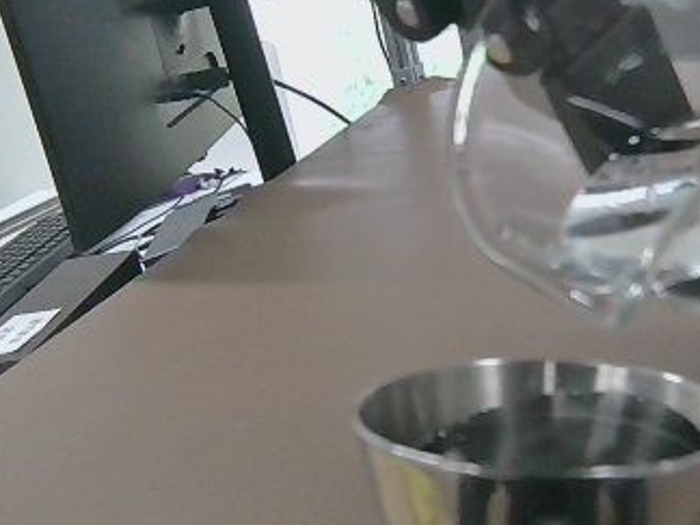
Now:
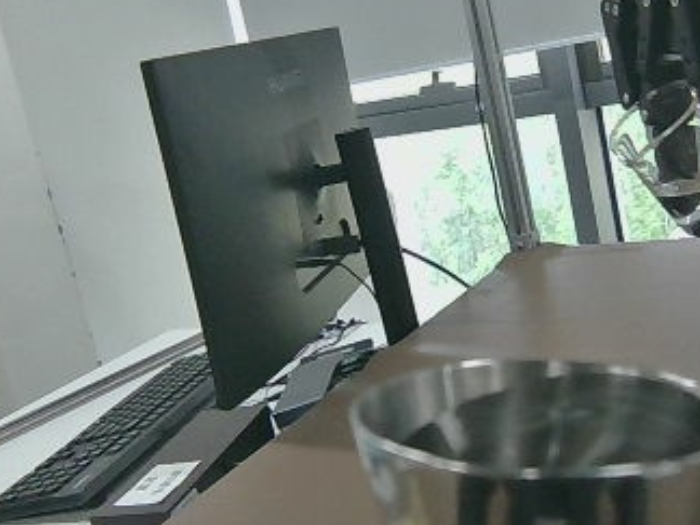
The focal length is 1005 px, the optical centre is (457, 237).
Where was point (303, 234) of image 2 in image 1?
[163, 66]
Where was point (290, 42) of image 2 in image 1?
out of view
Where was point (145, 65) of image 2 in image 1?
out of view
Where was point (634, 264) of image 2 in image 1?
hidden
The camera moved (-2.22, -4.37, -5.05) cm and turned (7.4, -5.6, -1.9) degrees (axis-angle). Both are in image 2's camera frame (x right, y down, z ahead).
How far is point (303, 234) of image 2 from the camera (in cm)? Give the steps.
Match in image 1: (163, 66)
Lens distortion: small
With the camera's turn undone = (163, 66) rotated by (-7.4, 5.6, 1.9) degrees = (274, 192)
Disparity in y = 192 − 234 = -42 px
Pixels from centre = 192 − 237 = -45 px
Depth = (focal length × move down − pixels from centre × move ahead) ÷ disparity = (1005 × (-4.37) − (-45) × (-5.05)) ÷ (-42) = (-4391.85 − 227.25) ÷ (-42) = -4619.1 ÷ (-42) = 110.0 cm
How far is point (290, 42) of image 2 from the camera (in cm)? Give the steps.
Match in image 1: out of view, so can't triangulate
Depth by eye ≈ 114.0 cm
